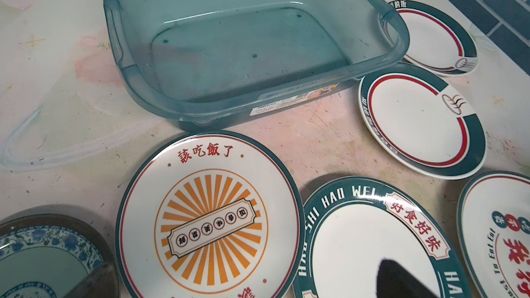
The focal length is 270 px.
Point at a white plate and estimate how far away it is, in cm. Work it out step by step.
Position in the image: (209, 233)
Edges: (116, 232), (303, 232)
Span in the image = 303 − 116 = 187 px
Real span ≈ 18.0 cm
Depth = focal length × real span / span in the image = 270 × 18.0 / 187 = 26.0 cm
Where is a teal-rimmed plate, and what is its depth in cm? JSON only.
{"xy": [367, 224], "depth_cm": 29.8}
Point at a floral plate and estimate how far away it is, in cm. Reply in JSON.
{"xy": [7, 276], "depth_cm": 23.1}
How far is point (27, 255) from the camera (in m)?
0.240
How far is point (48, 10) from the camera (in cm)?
39.7
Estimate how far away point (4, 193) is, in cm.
26.6
